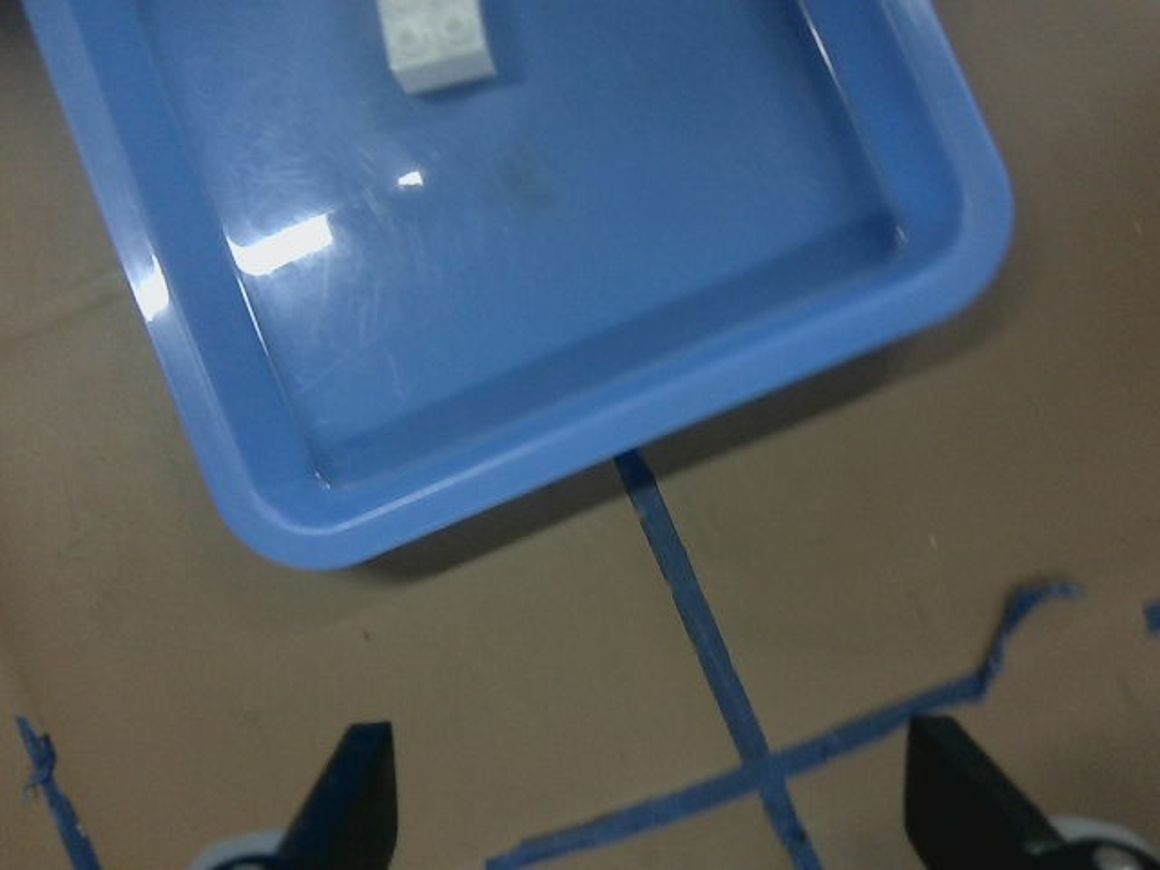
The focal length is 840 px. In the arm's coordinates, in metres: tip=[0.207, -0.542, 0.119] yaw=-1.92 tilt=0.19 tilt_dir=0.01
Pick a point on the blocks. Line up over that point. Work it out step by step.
Blocks: pixel (435, 35)
Where the gripper would land: (647, 639)
Offset right in the picture ~ -0.066 m
Offset up in the picture ~ 0.201 m
Picture right, in the arm's axes = (cos(yaw), sin(yaw)) = (cos(-1.92), sin(-1.92)) = (-0.342, -0.940)
Picture up, in the arm's axes = (-sin(yaw), cos(yaw)) = (0.940, -0.342)
Move = offset right * picture right + offset up * picture up = -0.066 * (-0.342, -0.940) + 0.201 * (0.940, -0.342) = (0.212, -0.007) m
Target = tip + move = (0.207, -0.542) + (0.212, -0.007) = (0.419, -0.549) m
Distance to move = sqrt(0.212**2 + (-0.007)**2) = 0.212 m
Lined up before moving (within 0.02 m)? 0.212 >= 0.02, so no
